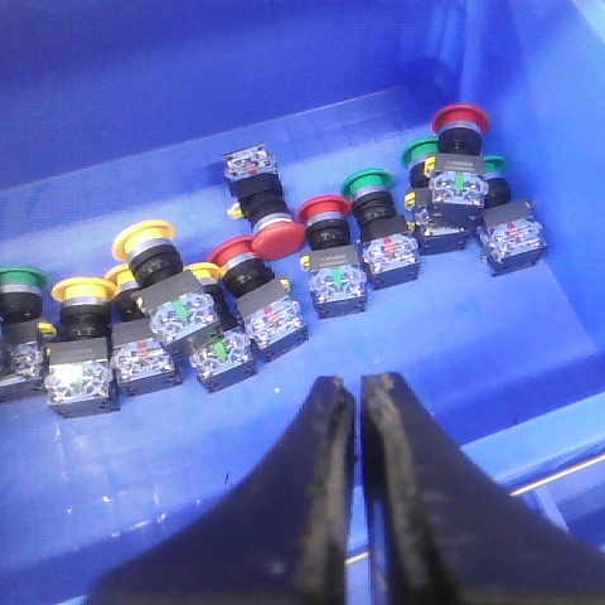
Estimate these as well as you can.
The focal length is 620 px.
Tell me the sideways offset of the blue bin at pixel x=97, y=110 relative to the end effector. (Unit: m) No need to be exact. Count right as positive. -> -0.16
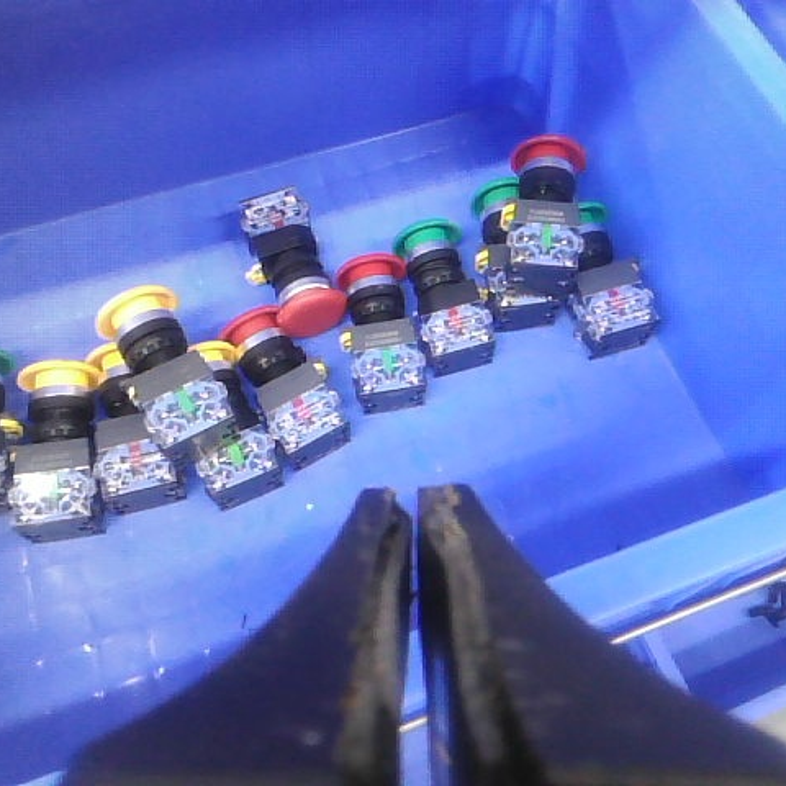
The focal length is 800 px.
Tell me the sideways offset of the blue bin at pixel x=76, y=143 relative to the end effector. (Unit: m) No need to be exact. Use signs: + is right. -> -0.16
